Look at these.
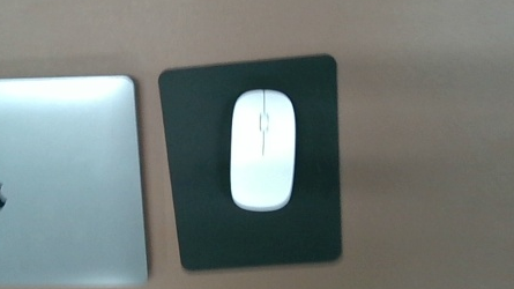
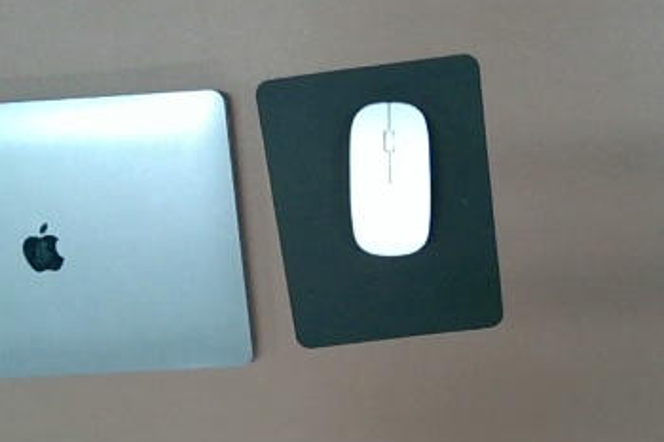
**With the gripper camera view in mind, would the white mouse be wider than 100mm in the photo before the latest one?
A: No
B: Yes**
A

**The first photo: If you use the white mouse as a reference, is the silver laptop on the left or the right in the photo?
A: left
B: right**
A

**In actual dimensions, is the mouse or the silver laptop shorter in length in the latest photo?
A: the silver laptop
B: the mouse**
B

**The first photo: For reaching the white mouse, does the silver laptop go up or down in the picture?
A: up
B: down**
A

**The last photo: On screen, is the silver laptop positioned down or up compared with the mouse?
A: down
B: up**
A

